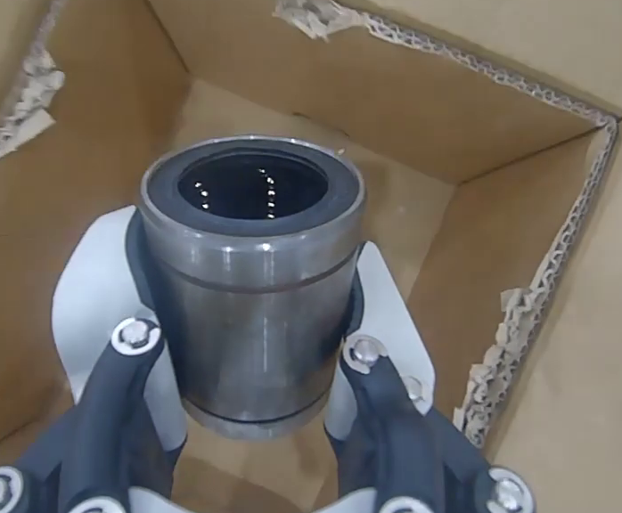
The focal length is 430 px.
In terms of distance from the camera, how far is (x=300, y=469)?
1.062ft

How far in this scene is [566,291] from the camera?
148 millimetres

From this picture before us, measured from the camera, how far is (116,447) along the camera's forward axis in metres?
0.068

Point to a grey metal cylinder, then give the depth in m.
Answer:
(251, 311), 0.090 m

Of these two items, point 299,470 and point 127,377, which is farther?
point 299,470

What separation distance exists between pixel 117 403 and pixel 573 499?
0.143 m

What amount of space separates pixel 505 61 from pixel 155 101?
0.688 feet

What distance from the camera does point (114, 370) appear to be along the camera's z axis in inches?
3.06

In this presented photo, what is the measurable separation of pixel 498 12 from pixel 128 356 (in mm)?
170

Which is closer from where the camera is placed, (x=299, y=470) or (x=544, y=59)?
(x=544, y=59)

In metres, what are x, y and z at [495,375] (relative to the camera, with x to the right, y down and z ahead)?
(0.065, 0.042, 0.156)

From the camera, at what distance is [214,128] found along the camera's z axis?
316mm

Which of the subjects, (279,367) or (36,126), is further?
(36,126)

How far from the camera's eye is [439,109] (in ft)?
0.713

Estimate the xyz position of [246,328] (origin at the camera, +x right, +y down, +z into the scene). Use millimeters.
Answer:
(-14, 16, 93)

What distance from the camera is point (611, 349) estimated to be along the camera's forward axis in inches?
5.60

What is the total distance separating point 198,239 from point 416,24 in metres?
0.135

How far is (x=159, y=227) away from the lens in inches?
3.34
